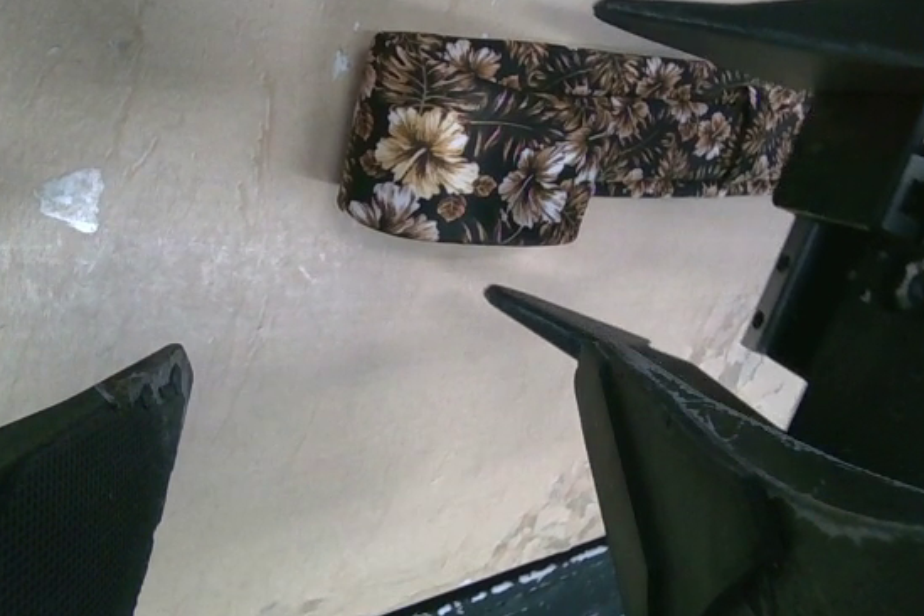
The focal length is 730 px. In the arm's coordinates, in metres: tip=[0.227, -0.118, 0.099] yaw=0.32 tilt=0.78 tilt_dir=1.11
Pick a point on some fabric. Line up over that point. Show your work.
Fabric: pixel (505, 128)
Going straight down, the gripper lands at: (235, 244)
Offset right in the picture ≈ 0.063 m
Offset up in the picture ≈ 0.036 m
Picture right, in the arm's axes = (cos(yaw), sin(yaw)) = (cos(0.32), sin(0.32)) = (0.949, 0.315)
Picture up, in the arm's axes = (-sin(yaw), cos(yaw)) = (-0.315, 0.949)
Move = offset right × picture right + offset up × picture up = 0.063 × (0.949, 0.315) + 0.036 × (-0.315, 0.949) = (0.048, 0.054) m
Target = tip + move = (0.227, -0.118) + (0.048, 0.054) = (0.275, -0.064) m
Length of the move = √(0.048² + 0.054²) = 0.072 m
Lined up before moving (within 0.02 m)? 0.072 ≥ 0.02, so no
